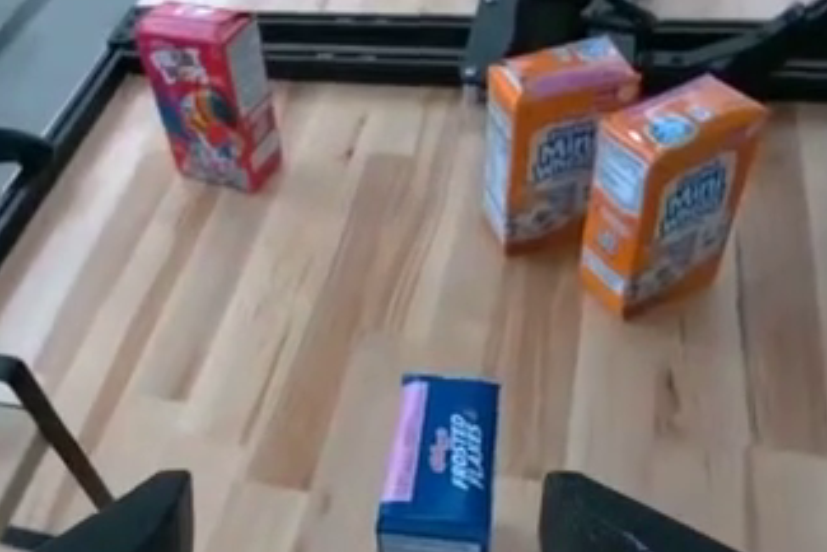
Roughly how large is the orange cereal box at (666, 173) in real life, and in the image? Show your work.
Real size ≈ 13.2 cm
Edge pixels: (620, 311), (698, 80)
Apparent size = √((698 − 620)² + (311 − 80)²) = 244 px
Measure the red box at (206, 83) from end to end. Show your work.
Real size ≈ 12.4 cm
Edge pixels: (192, 6), (224, 181)
Apparent size = √((224 − 192)² + (181 − 6)²) = 178 px
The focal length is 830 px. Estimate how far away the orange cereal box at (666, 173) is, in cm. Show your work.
Distance = focal length × real size / apparent size = 830 × 13.2 / 244 = 44.9 cm
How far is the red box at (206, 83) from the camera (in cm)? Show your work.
Distance = focal length × real size / apparent size = 830 × 12.4 / 178 = 57.8 cm
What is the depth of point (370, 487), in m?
0.453
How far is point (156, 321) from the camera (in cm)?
55.2
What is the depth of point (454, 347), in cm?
50.5
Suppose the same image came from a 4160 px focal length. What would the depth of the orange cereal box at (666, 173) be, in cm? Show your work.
Distance = focal length × real size / apparent size = 4160 × 13.2 / 244 = 225.0 cm
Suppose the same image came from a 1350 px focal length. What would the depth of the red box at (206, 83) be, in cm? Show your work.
Distance = focal length × real size / apparent size = 1350 × 12.4 / 178 = 94.0 cm
